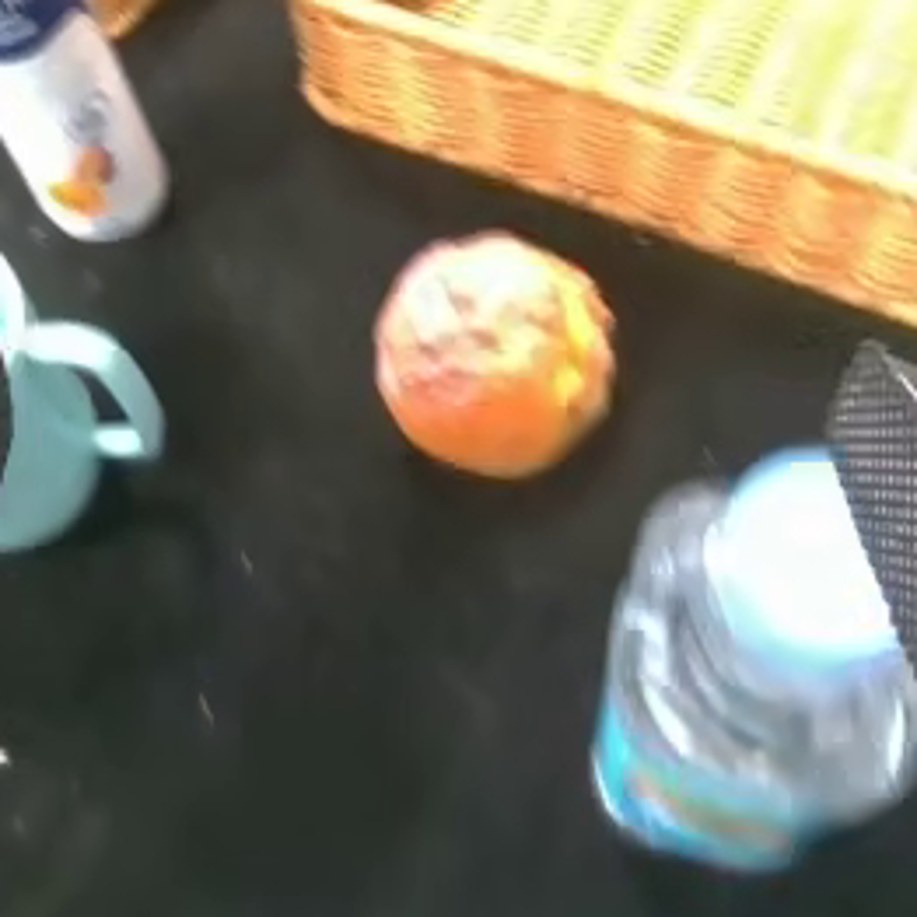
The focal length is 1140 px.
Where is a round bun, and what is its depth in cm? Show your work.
Location: (498, 348)
Edge pixels: (493, 232), (493, 477)
Apparent size = 477 - 232 = 245 px
Actual size ≈ 7.9 cm
Depth = focal length · actual size / apparent size = 1140 · 7.9 / 245 = 36.8 cm
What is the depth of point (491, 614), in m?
0.360
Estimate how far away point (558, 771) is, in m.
0.334
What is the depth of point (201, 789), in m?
0.350
